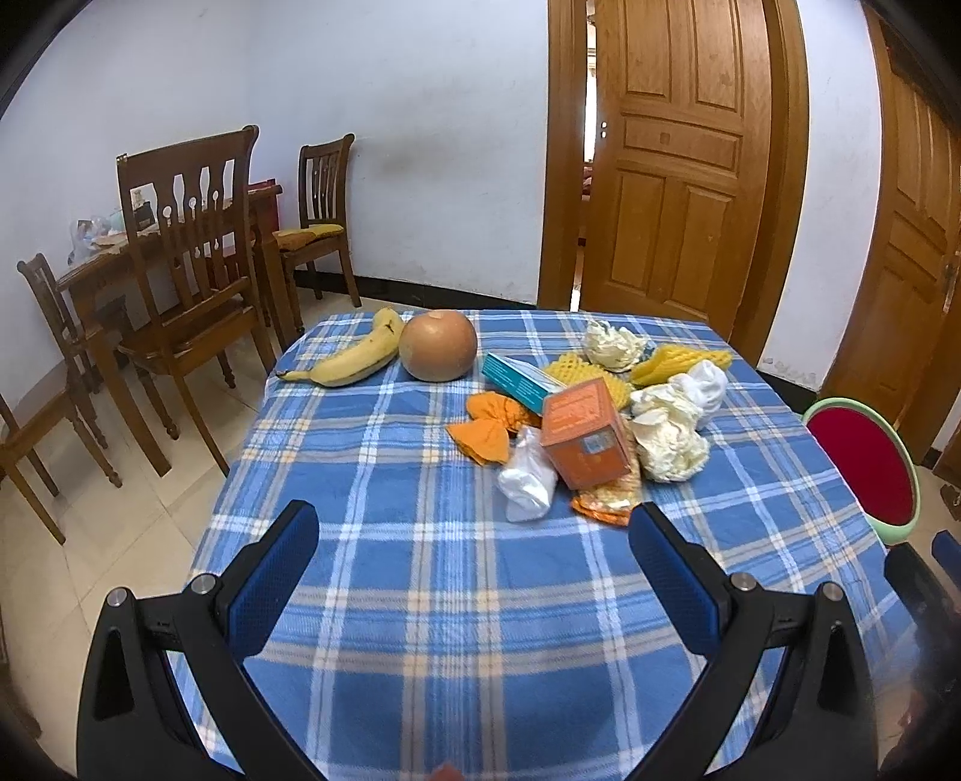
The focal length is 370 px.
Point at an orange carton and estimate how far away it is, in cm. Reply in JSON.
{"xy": [585, 443], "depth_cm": 20.3}
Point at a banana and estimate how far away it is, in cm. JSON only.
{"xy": [375, 351], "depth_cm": 34.2}
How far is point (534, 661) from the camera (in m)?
0.153
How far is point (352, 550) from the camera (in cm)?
20.5
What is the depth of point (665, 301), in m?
1.522
